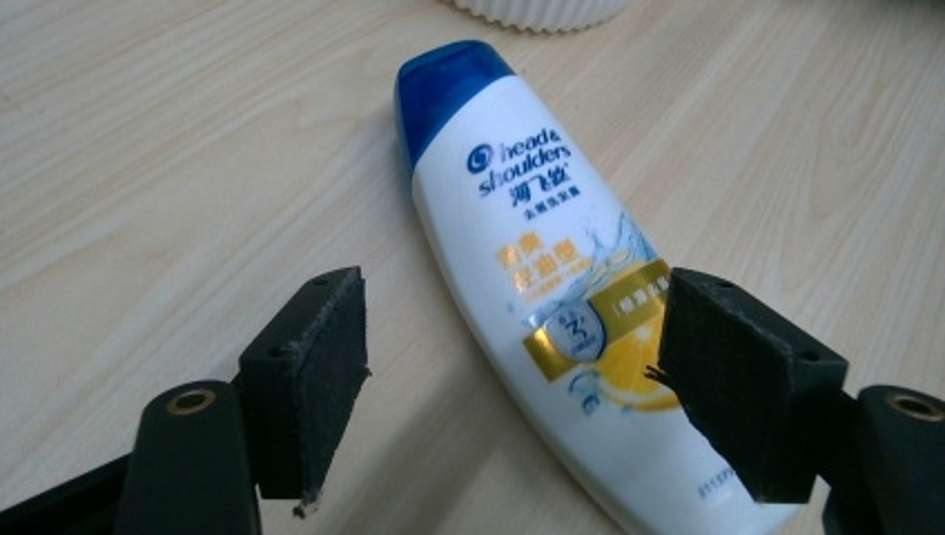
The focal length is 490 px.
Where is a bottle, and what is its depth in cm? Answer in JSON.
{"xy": [553, 266], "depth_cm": 13.2}
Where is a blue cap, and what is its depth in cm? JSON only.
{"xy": [442, 79], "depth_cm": 15.5}
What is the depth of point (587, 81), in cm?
21.3
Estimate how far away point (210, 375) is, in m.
0.139
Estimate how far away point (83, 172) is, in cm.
15.8
